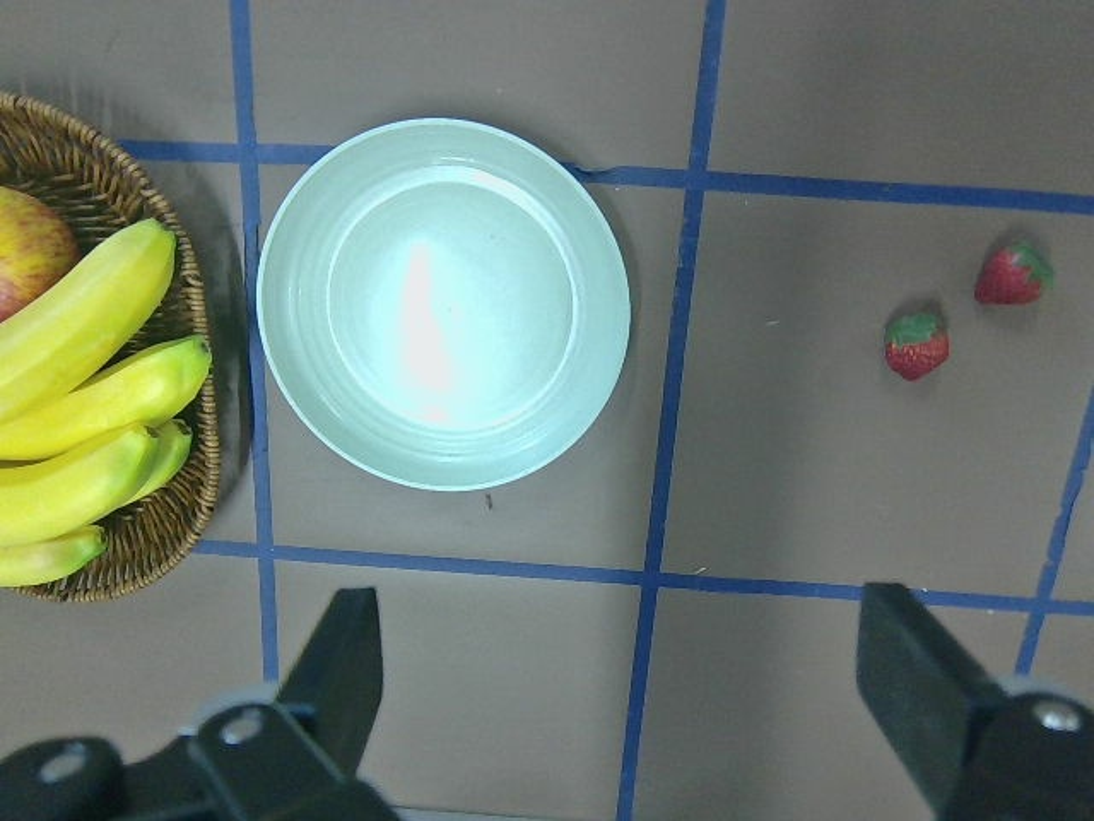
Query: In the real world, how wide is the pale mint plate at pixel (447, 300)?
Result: Roughly 19.6 centimetres.
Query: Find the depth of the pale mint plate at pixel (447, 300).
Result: Roughly 43.9 centimetres from the viewpoint.
